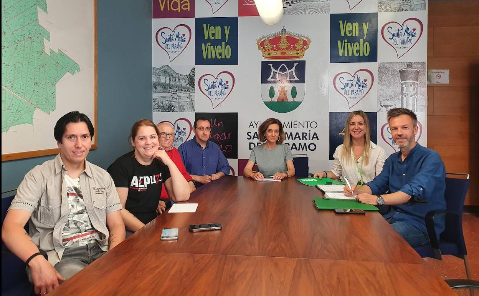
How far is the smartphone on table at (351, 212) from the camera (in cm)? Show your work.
Opposite edges: (334, 211), (365, 212)
Real size ≈ 17.4 cm
Apparent size = sqrt((365 - 334)^2 + (212 - 211)^2) = 31 px
Focal length ≈ 340 px
Depth = focal length * real size / apparent size = 340 * 17.4 / 31 = 190.8 cm
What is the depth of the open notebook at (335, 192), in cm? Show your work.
Opposite edges: (316, 185), (354, 199)
Real size ≈ 29.8 cm
Apparent size = sqrt((354 - 316)^2 + (199 - 185)^2) = 40 px
Depth = focal length * real size / apparent size = 340 * 29.8 / 40 = 253.3 cm
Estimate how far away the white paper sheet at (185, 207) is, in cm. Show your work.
Opposite edges: (170, 208), (197, 208)
Real size ≈ 16.2 cm
Apparent size = 197 - 170 = 27 px
Depth = focal length * real size / apparent size = 340 * 16.2 / 27 = 204.0 cm
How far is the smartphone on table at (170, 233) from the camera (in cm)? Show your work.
Opposite edges: (160, 234), (178, 234)
Real size ≈ 7.7 cm
Apparent size = 178 - 160 = 18 px
Depth = focal length * real size / apparent size = 340 * 7.7 / 18 = 145.4 cm
